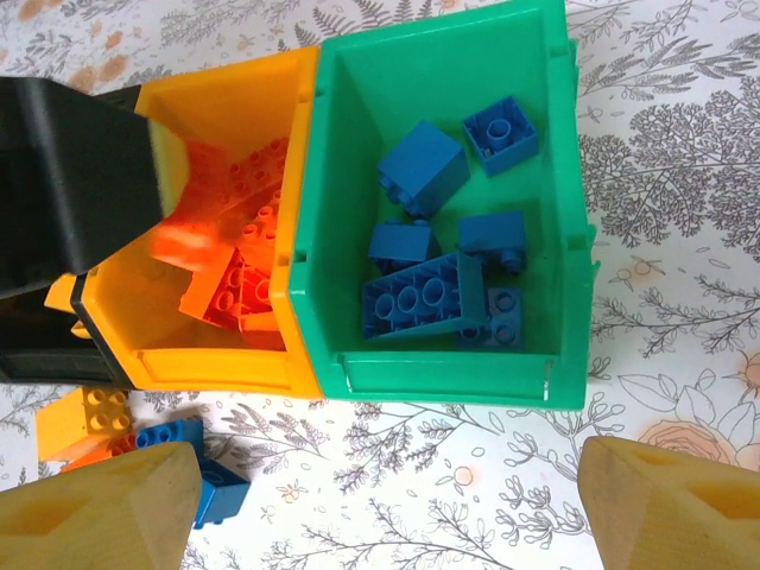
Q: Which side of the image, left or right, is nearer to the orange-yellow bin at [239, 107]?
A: left
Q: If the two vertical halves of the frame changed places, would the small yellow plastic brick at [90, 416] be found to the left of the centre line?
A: no
